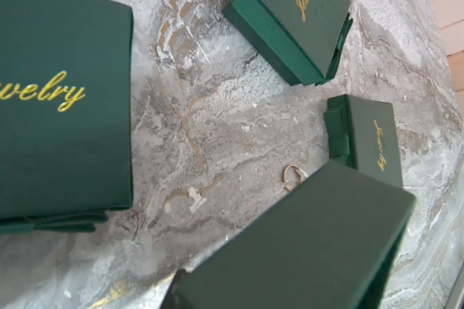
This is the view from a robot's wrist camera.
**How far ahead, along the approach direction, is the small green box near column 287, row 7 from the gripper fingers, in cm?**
Approximately 13.5 cm.

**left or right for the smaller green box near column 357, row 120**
I'd say right.

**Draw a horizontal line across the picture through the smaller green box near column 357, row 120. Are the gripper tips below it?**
Yes.

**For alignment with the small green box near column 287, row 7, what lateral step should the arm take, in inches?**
Roughly 1.7 in to the right.

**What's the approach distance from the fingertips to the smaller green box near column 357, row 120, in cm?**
15.4 cm.

